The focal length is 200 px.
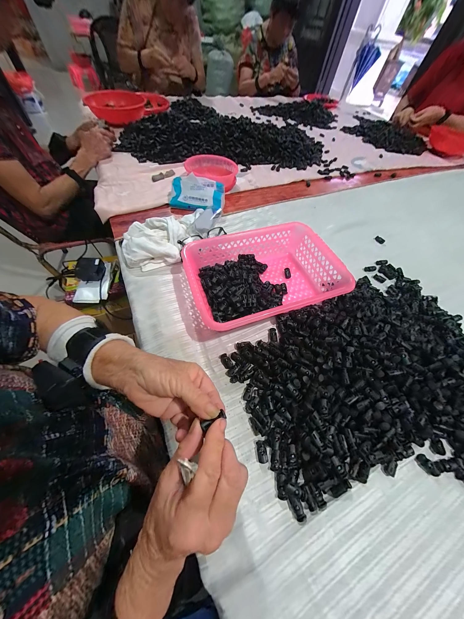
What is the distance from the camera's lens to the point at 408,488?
0.270 meters

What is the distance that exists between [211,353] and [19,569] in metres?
0.270

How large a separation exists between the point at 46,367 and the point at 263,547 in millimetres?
334

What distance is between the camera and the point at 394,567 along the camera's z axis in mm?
230

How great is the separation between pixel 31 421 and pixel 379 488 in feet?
1.361

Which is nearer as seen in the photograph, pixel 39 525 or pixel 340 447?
pixel 39 525

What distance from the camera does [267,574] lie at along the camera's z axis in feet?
0.712

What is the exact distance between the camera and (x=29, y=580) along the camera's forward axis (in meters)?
0.142

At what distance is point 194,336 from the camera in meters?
0.378

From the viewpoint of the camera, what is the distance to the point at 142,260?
44.6cm

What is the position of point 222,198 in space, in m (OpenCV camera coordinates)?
(-0.027, -0.321, 0.571)

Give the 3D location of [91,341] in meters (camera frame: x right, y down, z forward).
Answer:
(-0.168, 0.038, 0.235)

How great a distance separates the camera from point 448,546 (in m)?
0.243

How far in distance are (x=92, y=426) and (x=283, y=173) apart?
0.973 m

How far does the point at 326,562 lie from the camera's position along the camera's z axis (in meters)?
0.228

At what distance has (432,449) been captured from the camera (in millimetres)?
295

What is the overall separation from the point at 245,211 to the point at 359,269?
0.365m

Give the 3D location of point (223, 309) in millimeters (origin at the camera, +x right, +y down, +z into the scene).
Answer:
(-16, 1, 381)

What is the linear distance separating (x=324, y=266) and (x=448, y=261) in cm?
42.0

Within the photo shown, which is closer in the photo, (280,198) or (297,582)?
(297,582)

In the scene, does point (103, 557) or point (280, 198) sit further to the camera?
point (280, 198)

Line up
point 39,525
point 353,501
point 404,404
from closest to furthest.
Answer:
point 39,525 < point 353,501 < point 404,404

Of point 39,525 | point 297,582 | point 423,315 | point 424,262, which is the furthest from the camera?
point 424,262
